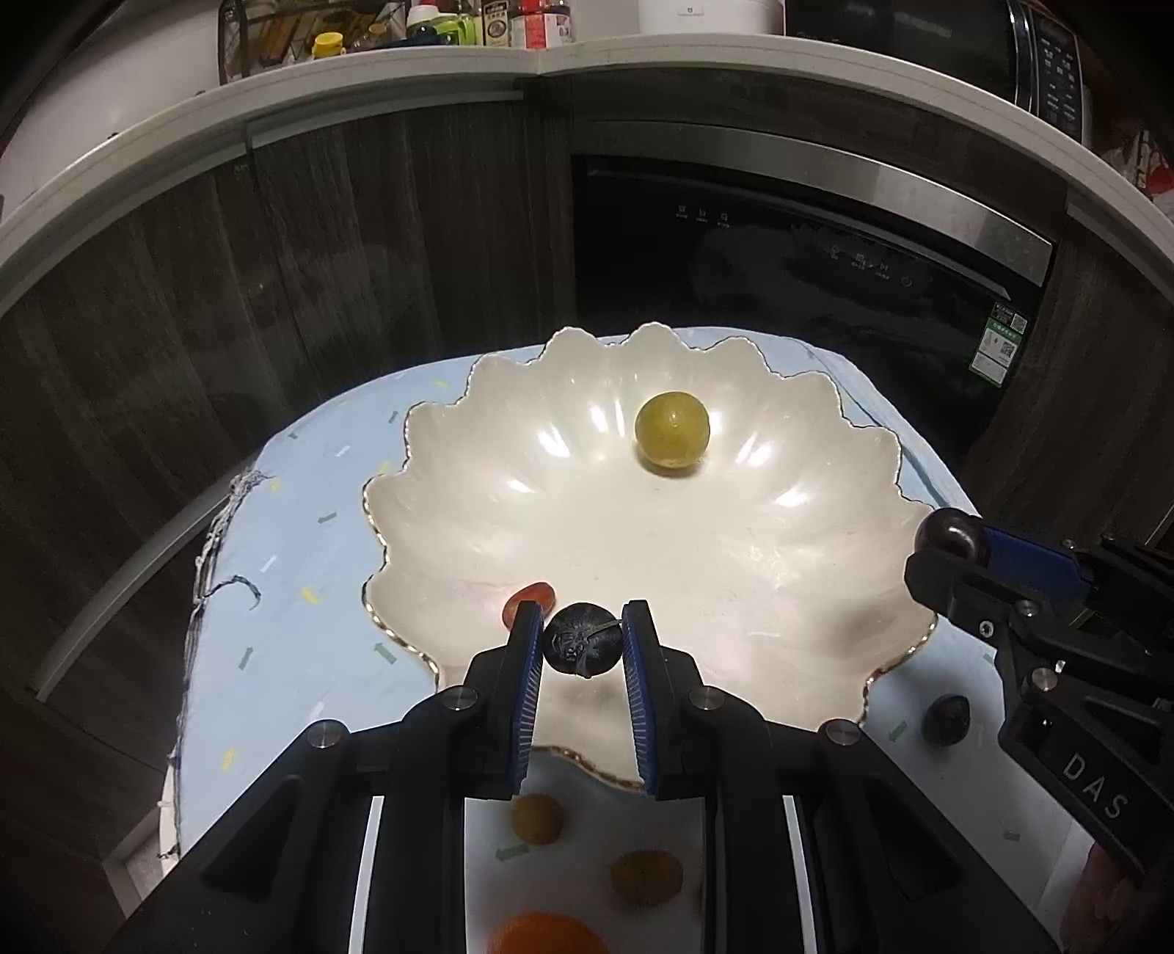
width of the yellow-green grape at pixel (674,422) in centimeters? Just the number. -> 4.6
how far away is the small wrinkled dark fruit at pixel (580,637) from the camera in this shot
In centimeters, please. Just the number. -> 11.5
